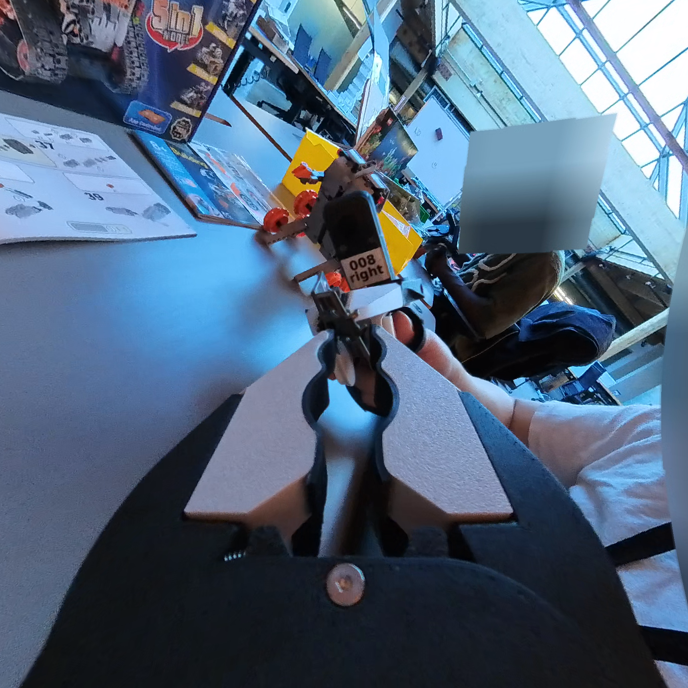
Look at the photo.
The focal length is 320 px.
Operator: how far away is the spot at pixel (37, 50) from the camera in this shot
Report lengths in cm.
Robot: ~27.4 cm.
Operator: what depth is the spot at pixel (271, 100) at
Report lengths in cm.
Robot: ~456.3 cm.
Operator: How far away does the spot at pixel (358, 135) sit from the point where this was shot in cm?
Robot: ~123.6 cm.
Operator: In this picture, how far from the camera is the spot at pixel (437, 112) in cm?
Robot: ~347.3 cm.
Operator: Depth estimate for the spot at pixel (108, 439), please. Report lengths in cm.
Robot: ~16.5 cm.
Operator: What is the distance between the camera and the spot at pixel (5, 156) in cm?
Robot: ~23.3 cm.
